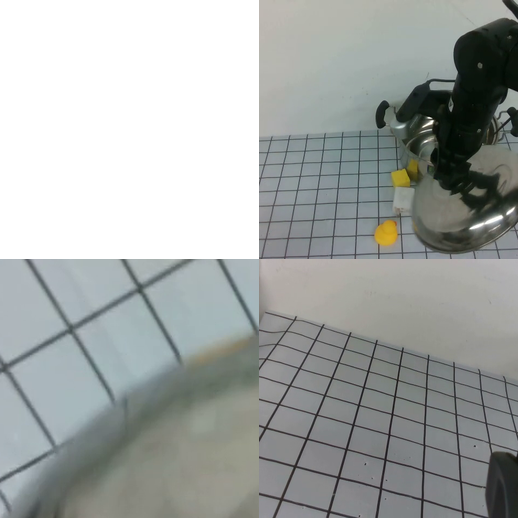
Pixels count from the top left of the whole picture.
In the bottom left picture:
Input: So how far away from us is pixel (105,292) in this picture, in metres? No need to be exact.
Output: 0.34 metres
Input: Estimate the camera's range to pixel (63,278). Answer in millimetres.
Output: 343 millimetres
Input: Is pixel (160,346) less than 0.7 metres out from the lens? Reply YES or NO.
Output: YES
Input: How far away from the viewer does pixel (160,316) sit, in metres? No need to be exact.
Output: 0.34 metres
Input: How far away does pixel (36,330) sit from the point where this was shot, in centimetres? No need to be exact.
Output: 35 centimetres
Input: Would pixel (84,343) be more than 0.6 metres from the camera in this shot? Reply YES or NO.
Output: NO
